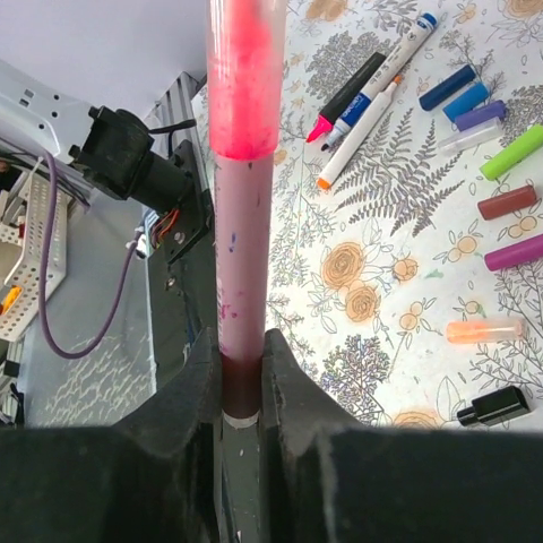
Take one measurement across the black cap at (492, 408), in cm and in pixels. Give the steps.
Actual size ~ 3.4 cm
Endpoints: (460, 421), (524, 397)
Apparent size = sqrt((524 - 460)**2 + (421 - 397)**2) = 68 px
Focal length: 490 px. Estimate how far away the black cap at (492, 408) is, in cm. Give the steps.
Depth = focal length * actual size / apparent size = 490 * 3.4 / 68 = 24.5 cm
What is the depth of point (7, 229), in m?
1.066
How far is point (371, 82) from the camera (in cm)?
42.1
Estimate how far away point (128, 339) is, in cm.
59.1
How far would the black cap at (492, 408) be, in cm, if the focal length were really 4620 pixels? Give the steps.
Depth = focal length * actual size / apparent size = 4620 * 3.4 / 68 = 231.0 cm
